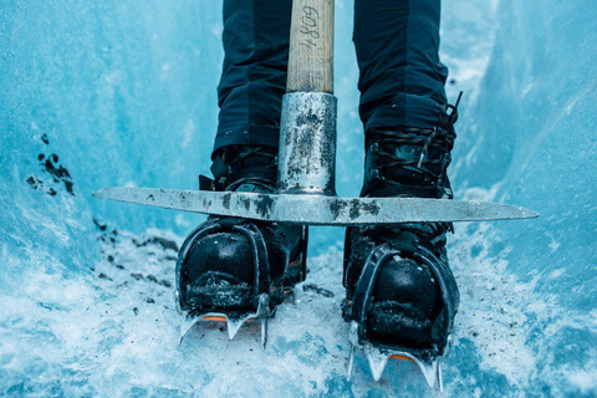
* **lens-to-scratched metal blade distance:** 26.3 inches
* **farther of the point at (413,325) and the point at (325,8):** the point at (325,8)
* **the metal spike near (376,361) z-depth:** 25.4 inches
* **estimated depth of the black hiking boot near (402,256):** 26.8 inches
